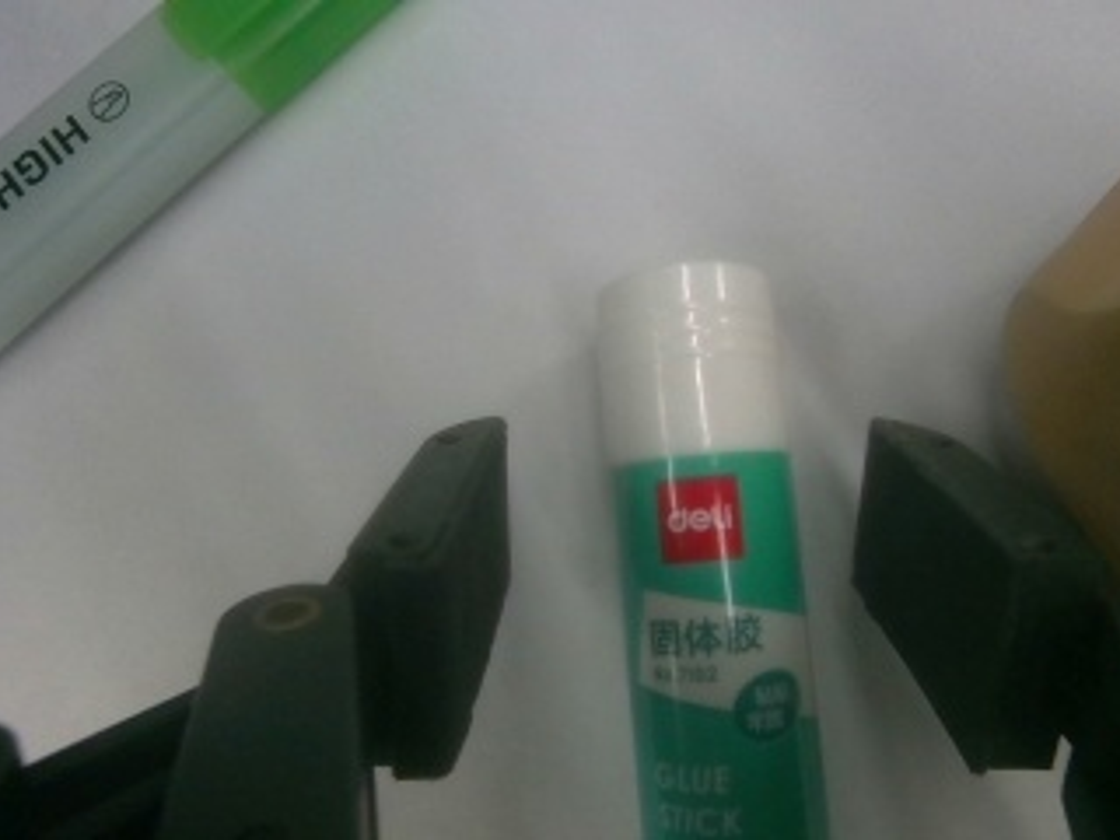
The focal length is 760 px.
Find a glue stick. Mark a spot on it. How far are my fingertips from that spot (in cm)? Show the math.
Where the fingertips would meet: at (675, 464), depth ≈ 11.2 cm
Glue stick: at (715, 579), depth ≈ 9.5 cm
Ahead = object depth − fingertip depth = 9.5 − 11.2 = -1.7 cm
Right of the fingertips ≈ 0.4 cm
Down from the fingertips ≈ 1.3 cm
Total distance = √(ahead² + right² + down²) = √((-1.7)² + 0.4² + 1.3²) = 2.2 cm
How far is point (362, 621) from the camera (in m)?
0.07
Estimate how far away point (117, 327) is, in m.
0.14
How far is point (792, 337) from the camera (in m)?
0.12
